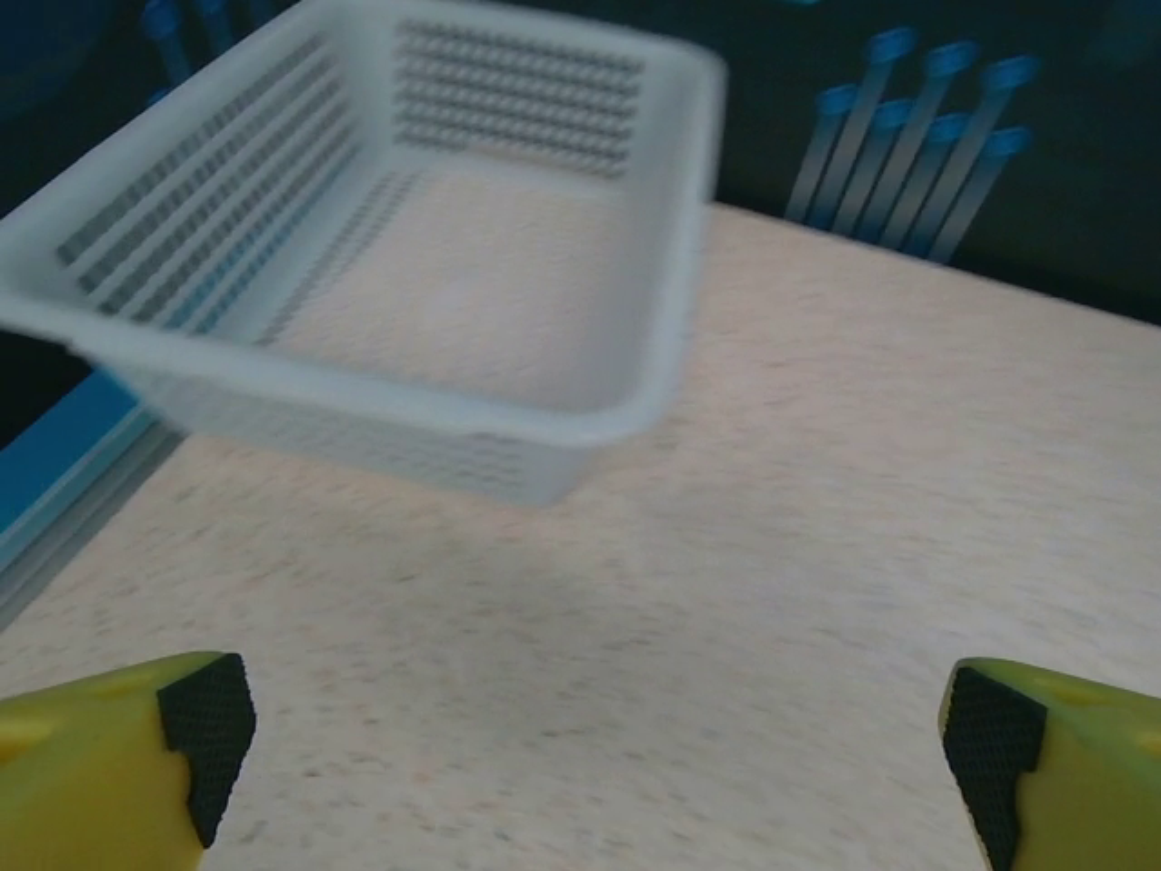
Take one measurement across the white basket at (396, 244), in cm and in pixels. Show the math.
Actual span ≈ 26.1 cm
Edges: (83, 159), (692, 292)
Span in the image = √((692 − 83)² + (292 − 159)²) = 623 px
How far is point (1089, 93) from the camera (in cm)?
42.5
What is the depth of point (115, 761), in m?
0.070
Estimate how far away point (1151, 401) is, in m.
0.434
